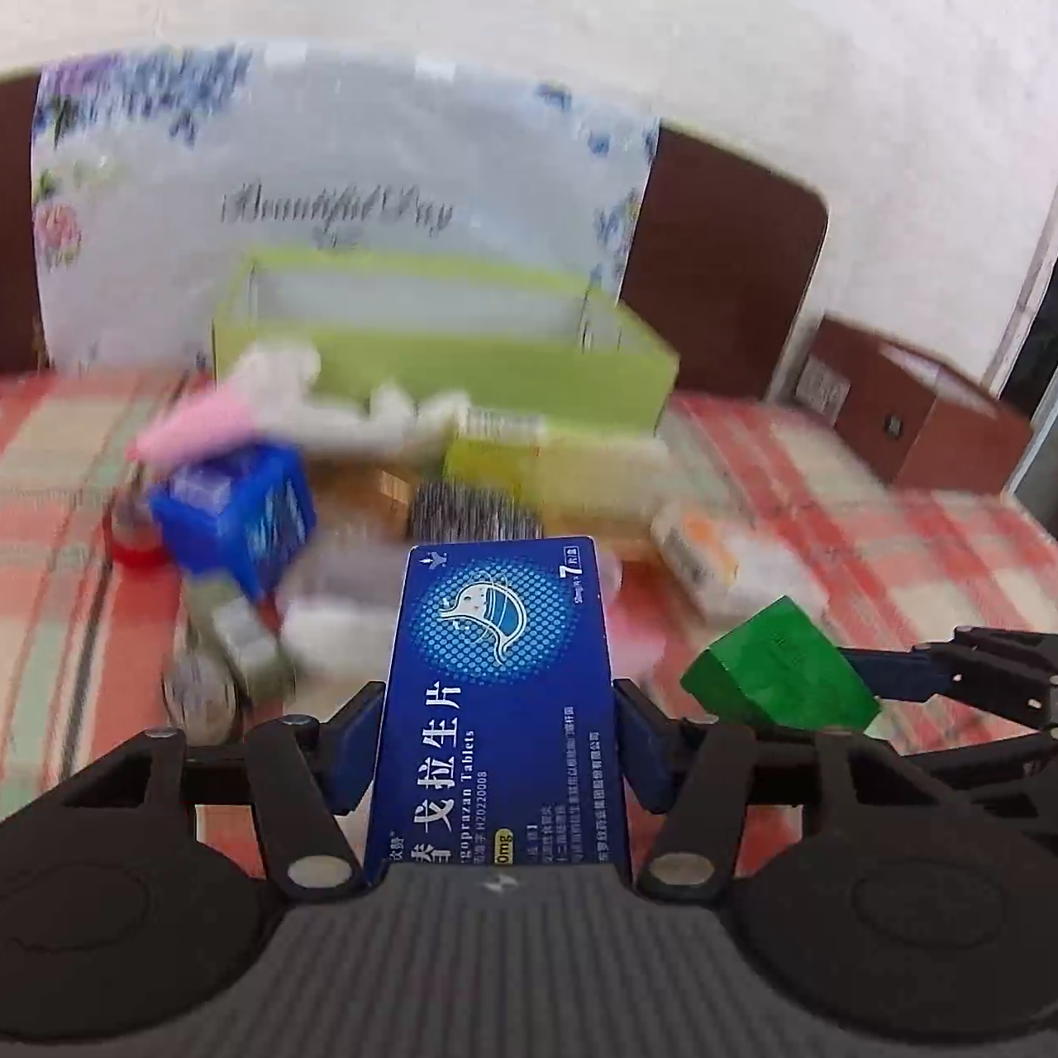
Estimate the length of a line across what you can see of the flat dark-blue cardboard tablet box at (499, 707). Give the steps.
Physical span ≈ 4.9 cm
Edges: (383, 713), (614, 703)
Span in the image = √((614 − 383)² + (713 − 703)²) = 231 px
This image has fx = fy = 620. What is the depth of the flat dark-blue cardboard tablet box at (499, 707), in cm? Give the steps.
Depth = focal length × physical span / span in the image = 620 × 4.9 / 231 = 13.2 cm
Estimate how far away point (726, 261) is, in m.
0.488
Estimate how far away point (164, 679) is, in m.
0.211
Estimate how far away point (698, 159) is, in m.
0.420
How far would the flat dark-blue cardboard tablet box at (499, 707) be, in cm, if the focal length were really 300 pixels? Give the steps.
Depth = focal length × physical span / span in the image = 300 × 4.9 / 231 = 6.4 cm
